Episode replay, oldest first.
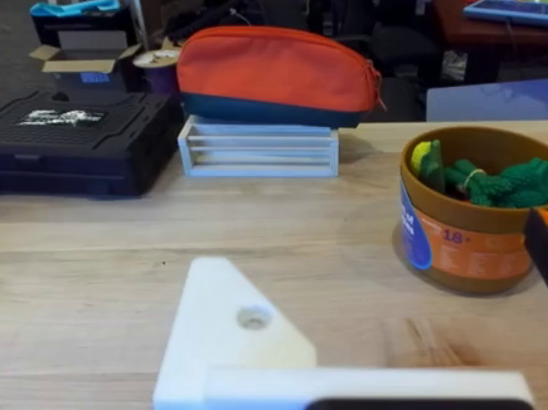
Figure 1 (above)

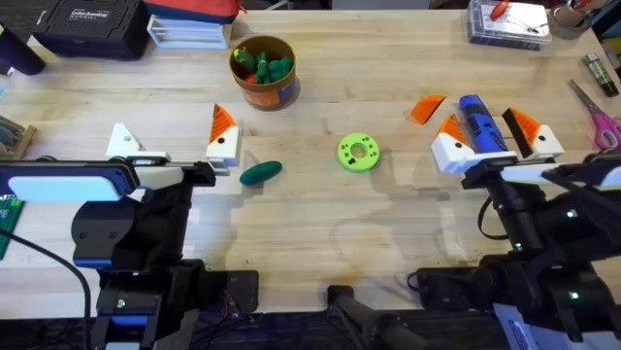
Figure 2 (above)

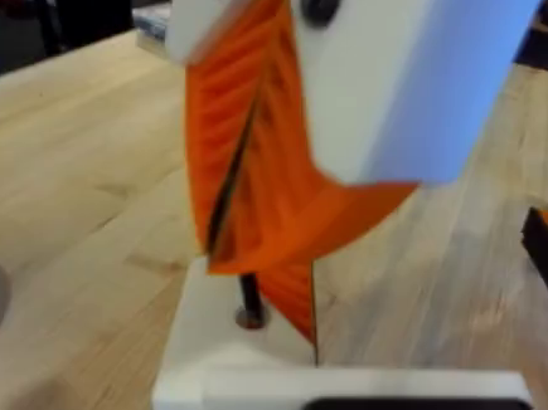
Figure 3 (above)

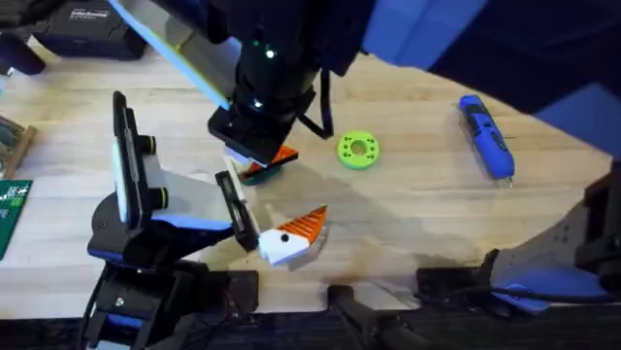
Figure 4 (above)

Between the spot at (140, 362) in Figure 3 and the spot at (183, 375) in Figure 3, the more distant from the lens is the spot at (140, 362) in Figure 3.
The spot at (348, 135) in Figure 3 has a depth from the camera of 3.5 in.
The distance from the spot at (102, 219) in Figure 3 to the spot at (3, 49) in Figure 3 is 113.4 in.
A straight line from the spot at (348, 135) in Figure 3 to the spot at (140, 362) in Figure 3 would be 10.8 in long.
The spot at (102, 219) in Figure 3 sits 16.7 in from the camera.
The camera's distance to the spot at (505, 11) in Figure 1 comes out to 53.3 in.
